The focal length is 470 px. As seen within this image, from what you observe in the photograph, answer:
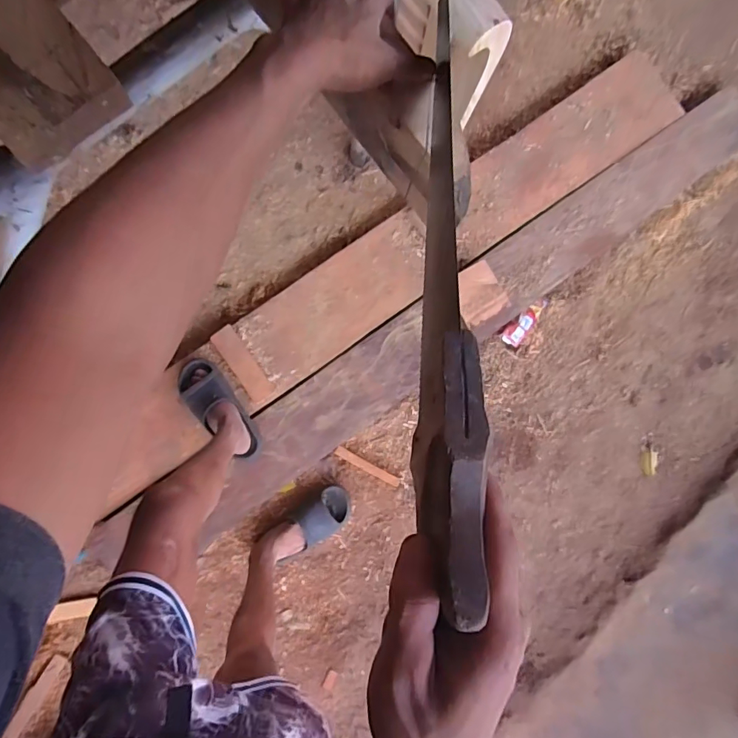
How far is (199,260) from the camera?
0.240 metres

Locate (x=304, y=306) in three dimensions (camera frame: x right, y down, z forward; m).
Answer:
(-0.166, -0.163, 1.216)

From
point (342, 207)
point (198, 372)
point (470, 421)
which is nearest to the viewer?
point (470, 421)

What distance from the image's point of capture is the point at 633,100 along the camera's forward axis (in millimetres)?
1340

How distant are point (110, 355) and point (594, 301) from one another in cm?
141.8

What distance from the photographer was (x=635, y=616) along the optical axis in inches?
47.55

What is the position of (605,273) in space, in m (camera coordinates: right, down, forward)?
(0.694, -0.280, 1.371)

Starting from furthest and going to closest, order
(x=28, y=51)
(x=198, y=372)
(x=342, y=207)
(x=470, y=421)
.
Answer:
(x=342, y=207) > (x=198, y=372) > (x=28, y=51) > (x=470, y=421)

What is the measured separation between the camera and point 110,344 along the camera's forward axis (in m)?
0.183

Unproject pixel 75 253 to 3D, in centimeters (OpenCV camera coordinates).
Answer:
(-11.6, -4.6, 18.6)

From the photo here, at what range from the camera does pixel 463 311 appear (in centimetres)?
121.5

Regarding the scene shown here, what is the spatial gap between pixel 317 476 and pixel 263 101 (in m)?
1.051

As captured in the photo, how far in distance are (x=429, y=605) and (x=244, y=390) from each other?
103.9 cm

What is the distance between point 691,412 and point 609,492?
0.325 metres

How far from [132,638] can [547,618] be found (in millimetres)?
1067

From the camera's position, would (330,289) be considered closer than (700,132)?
Yes

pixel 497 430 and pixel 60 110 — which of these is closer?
pixel 60 110

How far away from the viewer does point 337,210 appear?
1.272 metres

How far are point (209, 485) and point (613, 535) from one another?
41.31 inches

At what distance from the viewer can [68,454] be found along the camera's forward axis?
153 mm

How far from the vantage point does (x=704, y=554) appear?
122.5 centimetres

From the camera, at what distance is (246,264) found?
124.9 centimetres
